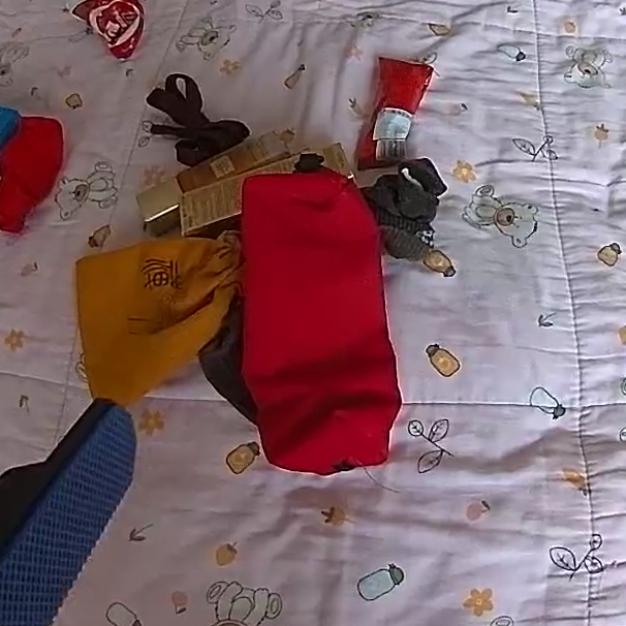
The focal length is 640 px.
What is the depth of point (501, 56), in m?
0.552
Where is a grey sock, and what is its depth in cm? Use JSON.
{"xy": [407, 202], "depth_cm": 41.8}
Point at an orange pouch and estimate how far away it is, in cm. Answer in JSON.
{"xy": [154, 316], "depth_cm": 40.9}
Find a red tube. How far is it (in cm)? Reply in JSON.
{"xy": [397, 110], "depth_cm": 48.9}
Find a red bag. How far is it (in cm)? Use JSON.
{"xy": [319, 316], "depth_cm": 38.4}
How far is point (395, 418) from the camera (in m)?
0.390
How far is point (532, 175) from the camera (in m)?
0.486
